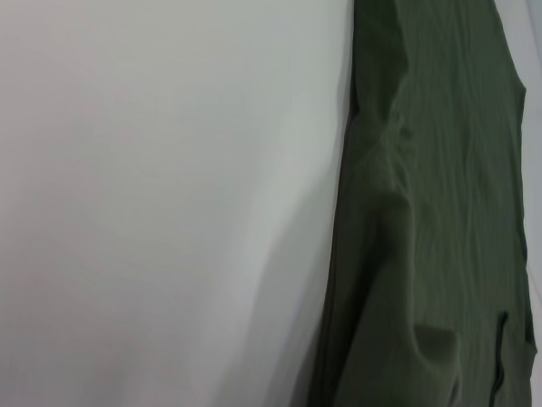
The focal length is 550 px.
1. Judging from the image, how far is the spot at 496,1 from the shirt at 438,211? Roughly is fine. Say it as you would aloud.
forty-six centimetres
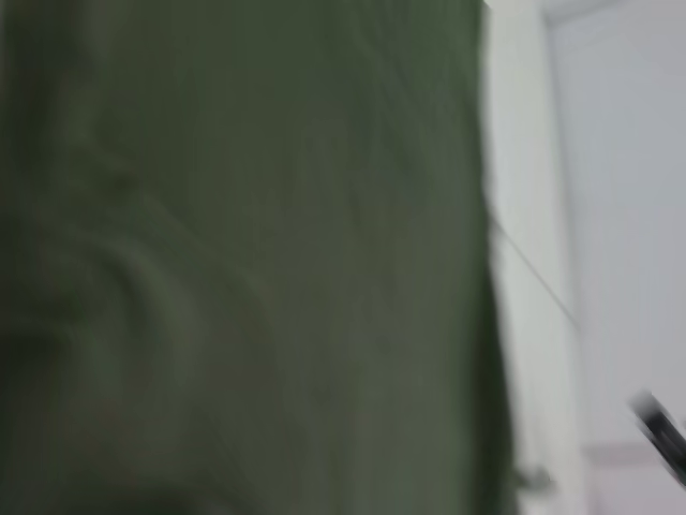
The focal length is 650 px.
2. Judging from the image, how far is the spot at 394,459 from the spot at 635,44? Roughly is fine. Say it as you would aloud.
eighty-nine centimetres
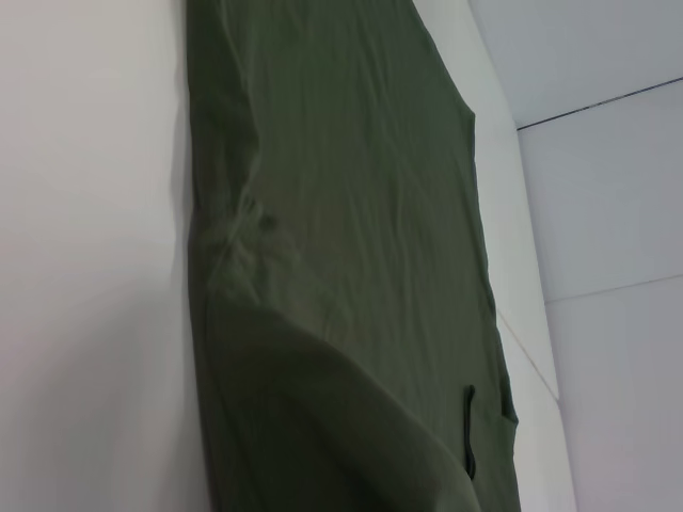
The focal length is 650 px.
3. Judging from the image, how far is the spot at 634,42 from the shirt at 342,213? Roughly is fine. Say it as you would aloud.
ninety-seven centimetres
